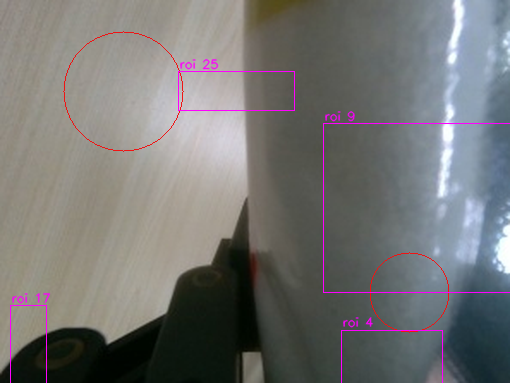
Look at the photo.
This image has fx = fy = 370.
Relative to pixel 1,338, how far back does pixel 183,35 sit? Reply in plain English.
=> Something like 0.050m.
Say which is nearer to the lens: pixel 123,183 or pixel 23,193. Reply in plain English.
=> Pixel 23,193 is in front.
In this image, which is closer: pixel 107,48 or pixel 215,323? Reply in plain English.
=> Pixel 215,323 is nearer.
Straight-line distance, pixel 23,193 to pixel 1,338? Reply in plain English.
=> About 0.088m apart.
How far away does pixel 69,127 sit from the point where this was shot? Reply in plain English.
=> About 0.216m from the camera.
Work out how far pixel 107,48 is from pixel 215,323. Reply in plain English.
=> That's roughly 0.201m.
